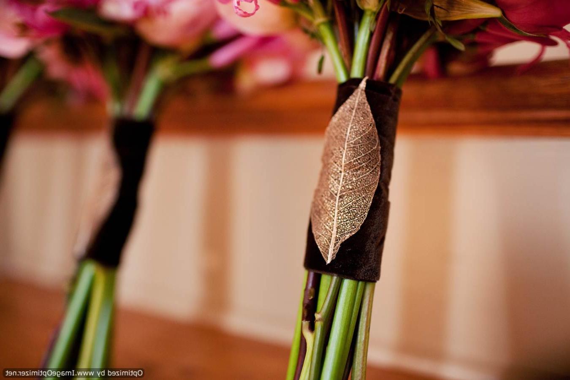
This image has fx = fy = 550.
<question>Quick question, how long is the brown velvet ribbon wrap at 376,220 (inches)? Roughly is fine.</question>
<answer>4 inches</answer>
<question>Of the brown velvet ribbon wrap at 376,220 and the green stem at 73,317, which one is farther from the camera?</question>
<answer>The green stem</answer>
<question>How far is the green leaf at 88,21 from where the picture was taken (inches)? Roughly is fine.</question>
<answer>13 inches</answer>
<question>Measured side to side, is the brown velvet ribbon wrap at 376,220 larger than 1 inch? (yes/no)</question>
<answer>Yes</answer>
